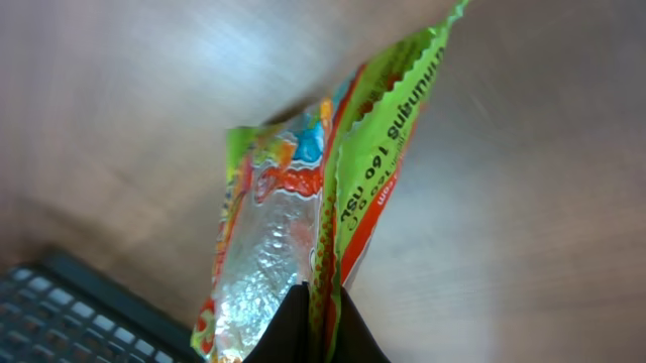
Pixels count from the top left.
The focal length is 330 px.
Which is more close to camera, the spot at (317, 74) or the spot at (537, 69)?
A) the spot at (317, 74) B) the spot at (537, 69)
-> B
Can you see whether the spot at (60, 217) or the spot at (613, 326) is farther from the camera?
A) the spot at (613, 326) B) the spot at (60, 217)
-> B
Relative to the camera, is the spot at (163, 145) nearer than the spot at (586, 70)?
A) No B) Yes
-> A
In this picture, how far from the camera is the spot at (583, 31)?
A) 13.0 cm B) 22.1 cm
-> A
